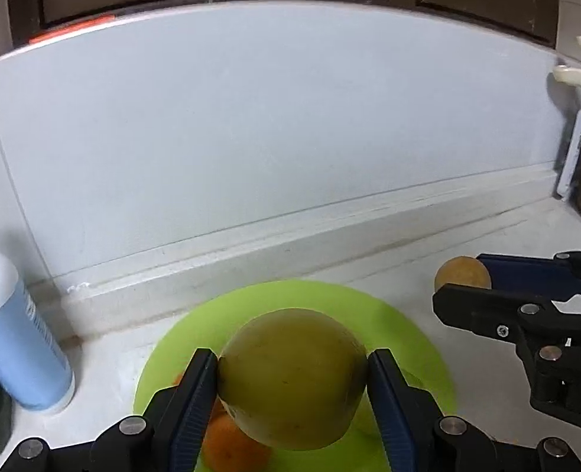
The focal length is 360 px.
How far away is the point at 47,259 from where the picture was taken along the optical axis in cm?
25.4

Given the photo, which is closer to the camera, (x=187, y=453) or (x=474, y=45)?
(x=187, y=453)

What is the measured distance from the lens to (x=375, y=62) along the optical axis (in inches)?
11.44

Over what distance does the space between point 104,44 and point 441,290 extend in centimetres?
25.0

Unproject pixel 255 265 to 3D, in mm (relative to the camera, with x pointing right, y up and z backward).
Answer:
(-32, -27, -331)

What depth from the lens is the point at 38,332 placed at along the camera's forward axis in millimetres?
199

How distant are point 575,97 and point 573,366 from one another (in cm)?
62.3

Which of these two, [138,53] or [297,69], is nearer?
[138,53]

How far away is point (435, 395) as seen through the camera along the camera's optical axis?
0.218 meters

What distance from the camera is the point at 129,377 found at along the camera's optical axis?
25.6 centimetres

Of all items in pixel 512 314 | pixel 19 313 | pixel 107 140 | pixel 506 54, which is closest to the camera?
pixel 512 314

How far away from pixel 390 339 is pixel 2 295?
0.907 ft

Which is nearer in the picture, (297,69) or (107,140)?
(107,140)

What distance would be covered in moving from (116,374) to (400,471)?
25.8cm

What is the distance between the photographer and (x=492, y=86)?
359 millimetres

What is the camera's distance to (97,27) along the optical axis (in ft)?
0.627

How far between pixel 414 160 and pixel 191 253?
0.811ft

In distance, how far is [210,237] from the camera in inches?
12.35

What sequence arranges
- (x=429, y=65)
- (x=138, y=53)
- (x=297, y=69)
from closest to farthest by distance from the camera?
(x=138, y=53)
(x=297, y=69)
(x=429, y=65)

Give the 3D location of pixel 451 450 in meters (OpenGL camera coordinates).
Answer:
(0.036, -0.047, -0.064)

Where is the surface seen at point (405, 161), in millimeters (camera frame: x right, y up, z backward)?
(120, 80, -363)

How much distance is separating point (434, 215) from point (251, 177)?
225 millimetres

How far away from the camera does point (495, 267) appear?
0.150 m
